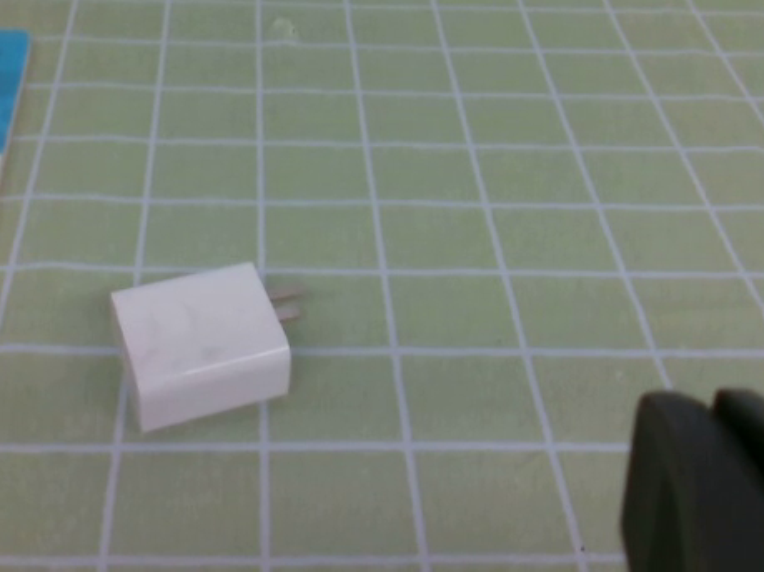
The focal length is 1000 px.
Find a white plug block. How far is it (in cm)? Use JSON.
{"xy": [202, 345], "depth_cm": 32.8}
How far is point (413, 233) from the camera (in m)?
0.41
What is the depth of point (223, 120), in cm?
46.1
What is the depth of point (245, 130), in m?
0.46
